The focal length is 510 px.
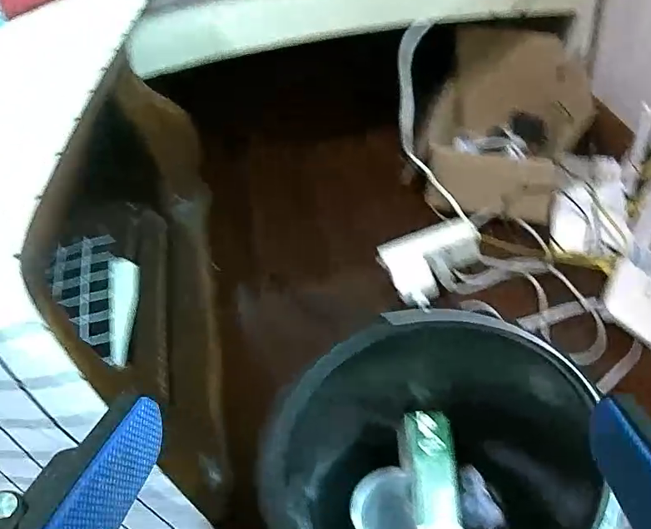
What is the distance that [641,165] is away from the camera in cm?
75.0

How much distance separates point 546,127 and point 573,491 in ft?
2.255

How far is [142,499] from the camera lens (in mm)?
346

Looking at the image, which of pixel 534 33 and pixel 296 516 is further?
pixel 534 33

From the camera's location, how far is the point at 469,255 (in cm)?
70.1

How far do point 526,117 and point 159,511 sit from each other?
0.858 meters

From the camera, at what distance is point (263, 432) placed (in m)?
0.602

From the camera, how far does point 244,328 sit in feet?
2.335

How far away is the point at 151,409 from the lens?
0.109 metres

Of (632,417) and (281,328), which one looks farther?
(281,328)

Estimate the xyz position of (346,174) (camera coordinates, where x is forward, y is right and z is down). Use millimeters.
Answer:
(919, 38, -163)

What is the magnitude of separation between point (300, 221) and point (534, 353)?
547mm

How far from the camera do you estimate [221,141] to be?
1.054 m

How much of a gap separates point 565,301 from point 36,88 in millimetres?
672

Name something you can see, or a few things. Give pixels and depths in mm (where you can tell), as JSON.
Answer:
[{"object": "black round trash bin", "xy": [304, 424], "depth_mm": 364}, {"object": "cardboard box", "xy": [504, 141]}, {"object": "router", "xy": [649, 295], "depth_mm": 598}, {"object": "green carton", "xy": [434, 474], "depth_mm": 429}, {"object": "white power strip", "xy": [426, 254], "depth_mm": 687}, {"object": "clear cup", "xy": [379, 511]}]

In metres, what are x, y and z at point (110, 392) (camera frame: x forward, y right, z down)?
(0.269, -0.124, 0.073)

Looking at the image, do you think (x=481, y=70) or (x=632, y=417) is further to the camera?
(x=481, y=70)

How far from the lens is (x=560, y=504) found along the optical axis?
37.2 cm
